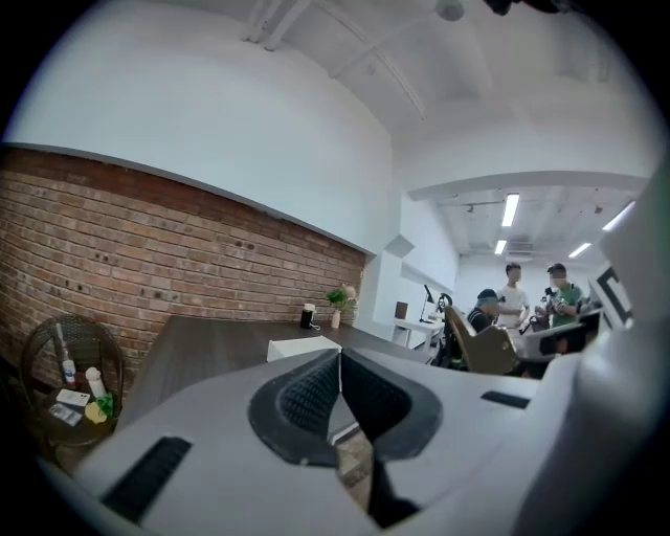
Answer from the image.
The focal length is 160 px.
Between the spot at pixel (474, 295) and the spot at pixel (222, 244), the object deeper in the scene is the spot at pixel (474, 295).
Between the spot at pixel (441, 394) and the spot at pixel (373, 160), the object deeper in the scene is the spot at pixel (373, 160).
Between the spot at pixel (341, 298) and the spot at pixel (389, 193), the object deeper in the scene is the spot at pixel (389, 193).
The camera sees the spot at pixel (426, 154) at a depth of 1.33 metres.
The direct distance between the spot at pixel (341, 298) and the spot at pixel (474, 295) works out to 5.64 metres.
